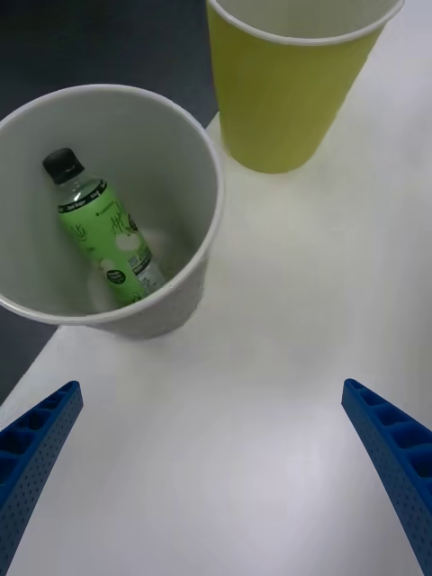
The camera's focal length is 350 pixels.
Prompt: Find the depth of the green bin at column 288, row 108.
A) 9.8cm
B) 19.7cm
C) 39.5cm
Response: C)

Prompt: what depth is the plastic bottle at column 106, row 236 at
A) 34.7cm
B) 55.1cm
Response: A)

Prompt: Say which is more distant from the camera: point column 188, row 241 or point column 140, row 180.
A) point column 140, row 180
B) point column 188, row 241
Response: B)

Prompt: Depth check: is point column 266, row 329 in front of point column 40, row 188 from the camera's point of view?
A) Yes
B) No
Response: B)

